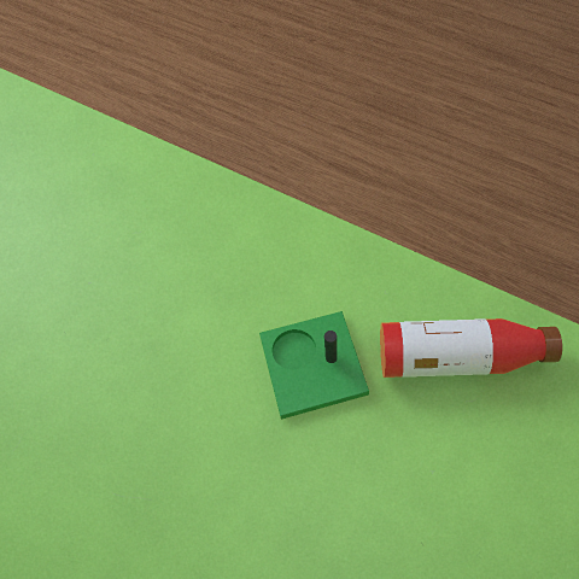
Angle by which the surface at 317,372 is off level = 0°
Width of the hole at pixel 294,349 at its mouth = 3.9 centimeters
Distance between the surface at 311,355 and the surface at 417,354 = 9.8 centimeters
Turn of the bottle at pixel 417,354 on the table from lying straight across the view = 0°
